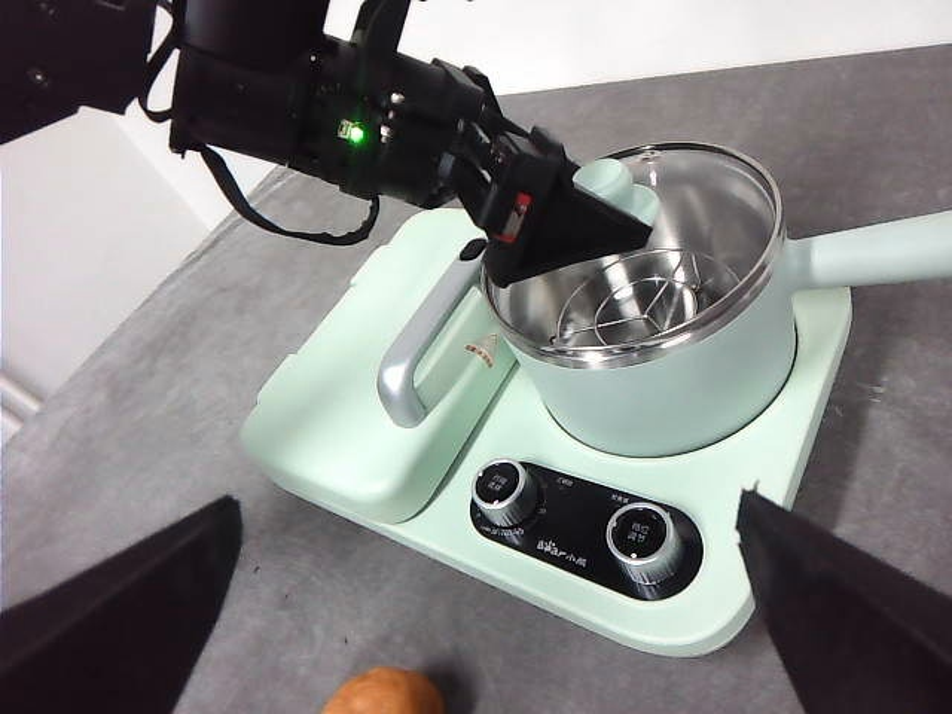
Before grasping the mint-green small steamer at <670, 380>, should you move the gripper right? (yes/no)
yes

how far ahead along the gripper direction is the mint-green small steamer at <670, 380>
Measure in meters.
0.189 meters

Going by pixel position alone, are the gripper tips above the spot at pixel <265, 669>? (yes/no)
yes

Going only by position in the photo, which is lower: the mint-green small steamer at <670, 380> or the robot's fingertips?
the robot's fingertips

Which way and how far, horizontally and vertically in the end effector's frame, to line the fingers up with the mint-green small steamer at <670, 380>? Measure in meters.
right by 0.086 meters; down by 0.055 meters

